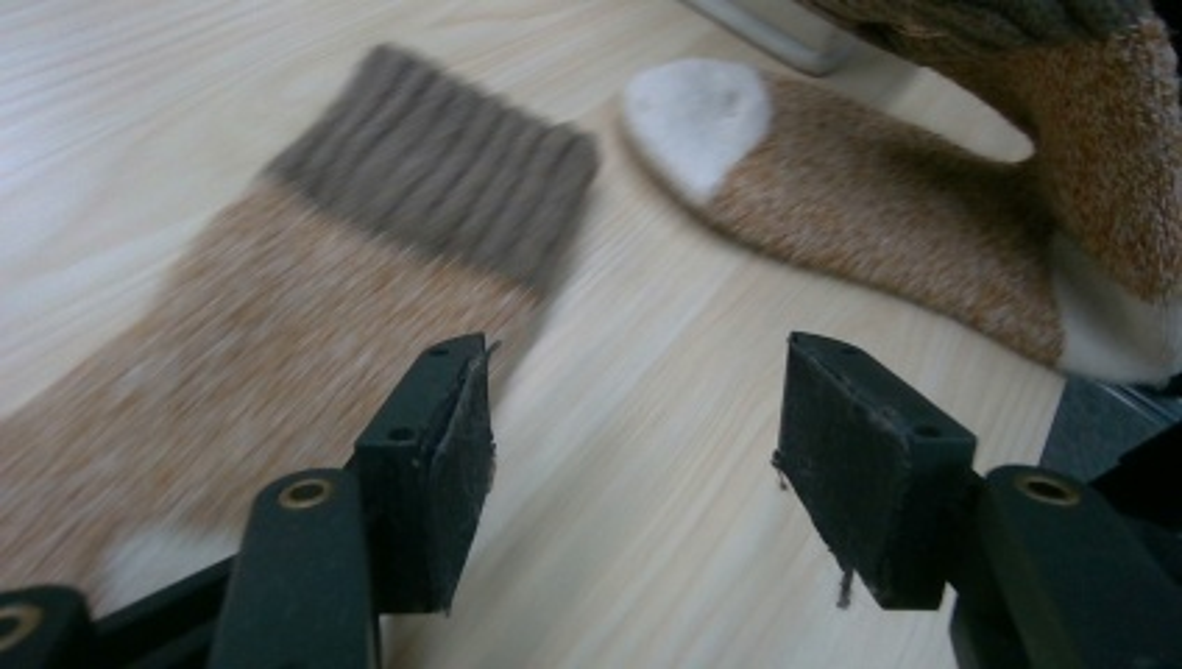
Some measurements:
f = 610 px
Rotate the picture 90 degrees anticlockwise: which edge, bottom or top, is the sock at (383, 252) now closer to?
bottom
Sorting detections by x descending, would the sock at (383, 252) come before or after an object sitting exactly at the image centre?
after
